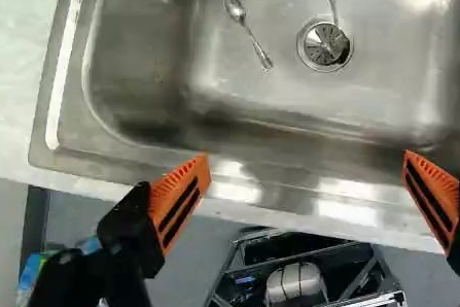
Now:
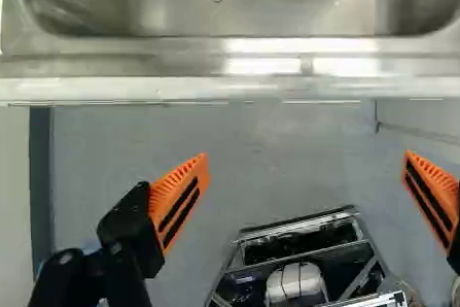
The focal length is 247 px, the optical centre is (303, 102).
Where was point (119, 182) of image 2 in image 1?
hidden
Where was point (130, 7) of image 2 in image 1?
[178, 58]
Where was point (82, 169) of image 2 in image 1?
hidden
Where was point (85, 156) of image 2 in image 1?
hidden
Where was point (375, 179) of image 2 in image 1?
hidden
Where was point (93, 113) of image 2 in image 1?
hidden
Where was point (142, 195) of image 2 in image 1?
on the gripper
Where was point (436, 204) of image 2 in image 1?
on the gripper
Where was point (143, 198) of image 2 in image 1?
on the gripper
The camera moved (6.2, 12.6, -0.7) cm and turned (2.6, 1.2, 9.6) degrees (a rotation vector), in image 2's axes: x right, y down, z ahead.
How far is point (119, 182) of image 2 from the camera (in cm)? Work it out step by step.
In image 1: hidden, so can't triangulate
Depth ≈ 110.0 cm
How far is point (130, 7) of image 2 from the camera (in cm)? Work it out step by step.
In image 1: (178, 58)
Lens distortion: small
With the camera's turn undone = (178, 58) rotated by (-2.6, -1.2, -9.6) degrees = (167, 91)
Parallax in y = 91 - 7 = 84 px
Pixels from centre = 91 - 102 = -11 px
Depth = (focal length × move down - pixels from centre × move ahead) / parallax = (247 × 12.6 - (-11) × (-0.7)) / 84 = (3112.2 - 7.7) / 84 = 3104.5 / 84 = 37.0 cm
